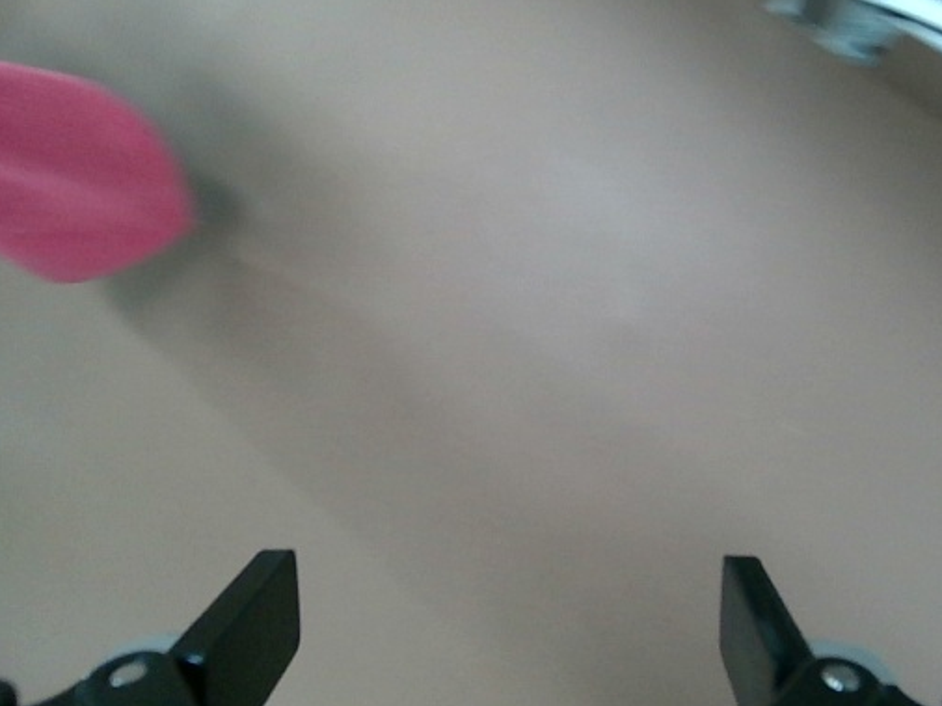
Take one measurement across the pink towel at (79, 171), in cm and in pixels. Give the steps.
True size: about 15.5 cm
Edges: (79, 79), (79, 280)
Apparent size = 280 - 79 = 201 px
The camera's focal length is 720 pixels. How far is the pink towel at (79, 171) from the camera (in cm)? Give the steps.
Distance = focal length * true size / apparent size = 720 * 15.5 / 201 = 55.5 cm
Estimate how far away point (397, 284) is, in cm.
58.5
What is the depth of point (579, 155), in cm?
56.7
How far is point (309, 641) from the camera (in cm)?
56.1
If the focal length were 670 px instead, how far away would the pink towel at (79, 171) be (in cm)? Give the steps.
Distance = focal length * true size / apparent size = 670 * 15.5 / 201 = 51.7 cm
